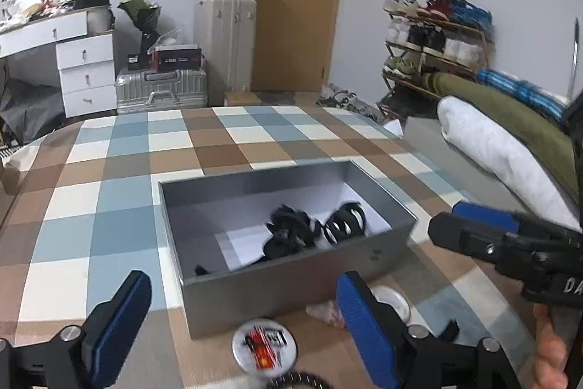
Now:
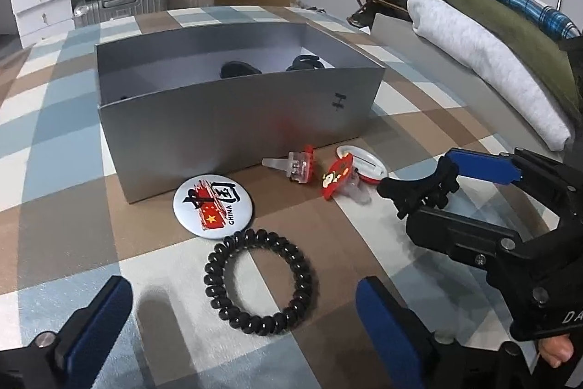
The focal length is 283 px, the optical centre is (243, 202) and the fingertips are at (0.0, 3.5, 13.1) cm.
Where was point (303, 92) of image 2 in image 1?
[346, 256]
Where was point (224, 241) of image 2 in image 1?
[273, 380]
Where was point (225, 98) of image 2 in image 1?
[283, 273]
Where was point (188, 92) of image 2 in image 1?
[254, 273]
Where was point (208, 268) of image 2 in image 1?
out of view
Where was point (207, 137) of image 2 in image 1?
[264, 296]
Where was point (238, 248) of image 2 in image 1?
[283, 384]
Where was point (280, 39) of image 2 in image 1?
[325, 177]
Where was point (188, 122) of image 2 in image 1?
[251, 289]
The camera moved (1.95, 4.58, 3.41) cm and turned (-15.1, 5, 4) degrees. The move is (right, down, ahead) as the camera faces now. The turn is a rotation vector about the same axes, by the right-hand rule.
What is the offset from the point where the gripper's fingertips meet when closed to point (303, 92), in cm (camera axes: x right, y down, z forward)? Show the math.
In image 1: (346, 256)
Lens distortion: too large to triangulate
Estimated depth ≈ 14.8 cm
Right of the camera ≈ 3.4 cm
Down from the camera ≈ -6.2 cm
Offset = (right, down, depth) − fingertips = (3.4, -6.2, 14.8) − (0.0, 3.5, 13.1) = (3.4, -9.7, 1.7) cm
If I closed now, would that point be between the fingertips? no
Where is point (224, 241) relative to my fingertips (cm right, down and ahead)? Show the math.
In image 1: (273, 380)
Lens distortion: too large to triangulate
Estimated depth ≈ 13.4 cm
Right of the camera = (x − centre x) × depth / focal length = (224 − 243) × 13.4 / 283 = -0.9 cm
Down from the camera = (y − centre y) × depth / focal length = (241 − 202) × 13.4 / 283 = 1.8 cm
Offset = (right, down, depth) − fingertips = (-0.9, 1.8, 13.4) − (0.0, 3.5, 13.1) = (-0.9, -1.7, 0.3) cm
If I closed now, would that point be between the fingertips? maybe
